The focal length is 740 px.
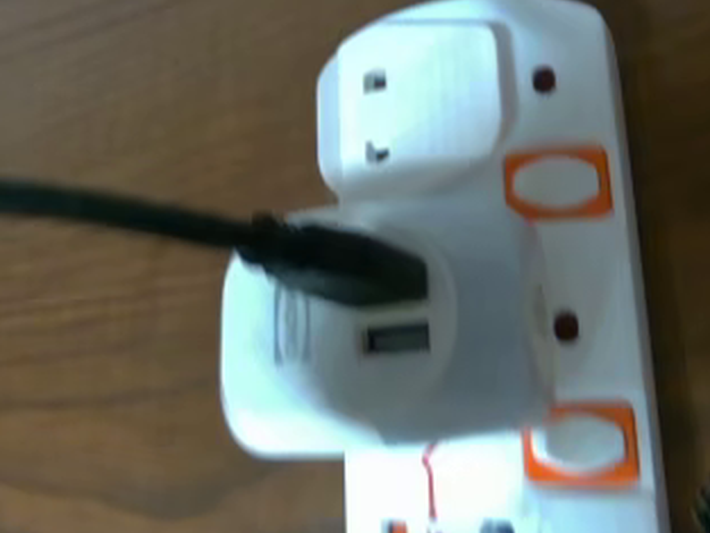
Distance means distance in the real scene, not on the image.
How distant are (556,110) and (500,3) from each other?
3.1 centimetres

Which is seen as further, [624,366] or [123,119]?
[123,119]

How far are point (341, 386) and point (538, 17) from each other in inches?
3.80

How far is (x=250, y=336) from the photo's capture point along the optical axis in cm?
15.1

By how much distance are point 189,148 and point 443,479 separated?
5.78 inches

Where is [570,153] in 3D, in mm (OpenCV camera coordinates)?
(46, -25, 162)

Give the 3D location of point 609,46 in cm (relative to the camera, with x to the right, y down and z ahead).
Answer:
(5.7, -4.9, 16.8)

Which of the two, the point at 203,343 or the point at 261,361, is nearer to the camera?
the point at 261,361

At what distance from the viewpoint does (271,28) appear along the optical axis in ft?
0.797

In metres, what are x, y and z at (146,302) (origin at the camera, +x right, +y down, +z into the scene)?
(-0.071, 0.012, 0.247)

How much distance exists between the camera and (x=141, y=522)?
23.0cm

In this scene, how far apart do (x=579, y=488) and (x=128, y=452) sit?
0.151 metres

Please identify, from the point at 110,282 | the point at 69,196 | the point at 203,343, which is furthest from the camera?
the point at 110,282

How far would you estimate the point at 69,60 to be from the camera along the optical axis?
293 mm

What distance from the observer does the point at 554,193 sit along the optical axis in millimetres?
160

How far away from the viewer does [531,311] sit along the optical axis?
131 mm

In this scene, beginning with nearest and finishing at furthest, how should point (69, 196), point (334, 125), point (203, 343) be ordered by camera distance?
point (69, 196)
point (334, 125)
point (203, 343)

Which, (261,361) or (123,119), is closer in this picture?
(261,361)

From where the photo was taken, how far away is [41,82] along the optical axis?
300mm

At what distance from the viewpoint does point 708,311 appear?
0.164 metres

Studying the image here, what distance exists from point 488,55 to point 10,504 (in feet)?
0.744

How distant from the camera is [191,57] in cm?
25.8
